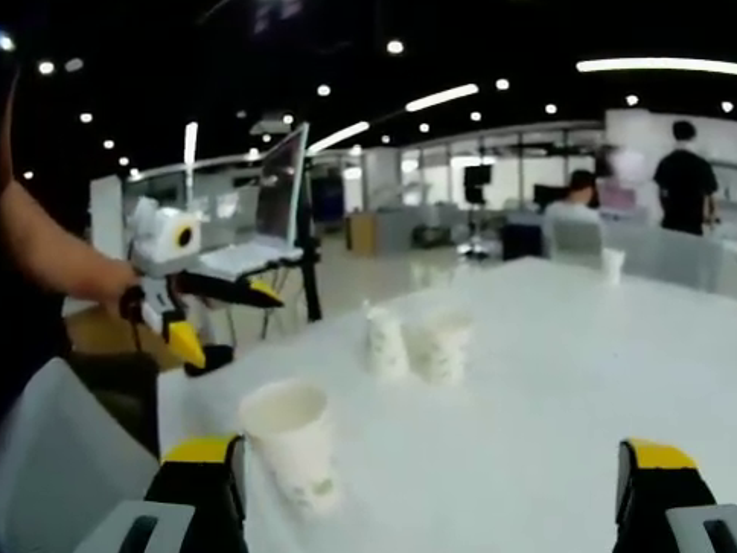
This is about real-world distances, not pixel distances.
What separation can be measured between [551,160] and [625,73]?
225.3 centimetres

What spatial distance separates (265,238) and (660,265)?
3.726 feet

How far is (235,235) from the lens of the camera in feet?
19.358

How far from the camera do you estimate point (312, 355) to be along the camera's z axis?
0.519 metres

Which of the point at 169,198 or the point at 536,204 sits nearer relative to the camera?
the point at 536,204

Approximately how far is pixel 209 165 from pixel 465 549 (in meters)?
6.758

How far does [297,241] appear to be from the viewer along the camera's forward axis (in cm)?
76.1

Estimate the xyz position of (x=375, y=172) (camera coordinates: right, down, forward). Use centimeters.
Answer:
(8.2, -193.8, 583.7)

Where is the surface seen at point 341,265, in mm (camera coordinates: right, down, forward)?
(-427, -171, 5144)

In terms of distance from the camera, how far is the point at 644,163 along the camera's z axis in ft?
6.707

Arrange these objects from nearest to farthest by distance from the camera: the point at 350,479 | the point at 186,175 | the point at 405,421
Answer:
the point at 350,479 < the point at 405,421 < the point at 186,175

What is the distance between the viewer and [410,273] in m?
4.283

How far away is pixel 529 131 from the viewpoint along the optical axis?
4.861 metres

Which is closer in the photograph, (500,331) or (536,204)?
(500,331)

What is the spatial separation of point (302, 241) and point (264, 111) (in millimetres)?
4793

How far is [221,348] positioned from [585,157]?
5.648 meters

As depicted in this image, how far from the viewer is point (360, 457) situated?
0.282 m

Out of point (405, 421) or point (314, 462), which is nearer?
point (314, 462)

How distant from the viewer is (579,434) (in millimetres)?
249

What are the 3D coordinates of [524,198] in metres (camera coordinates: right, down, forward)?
(2.725, -1.443, 5.156)

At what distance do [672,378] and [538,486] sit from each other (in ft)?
0.940

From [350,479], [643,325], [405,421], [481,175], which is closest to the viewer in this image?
[350,479]

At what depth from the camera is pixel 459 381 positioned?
393 mm
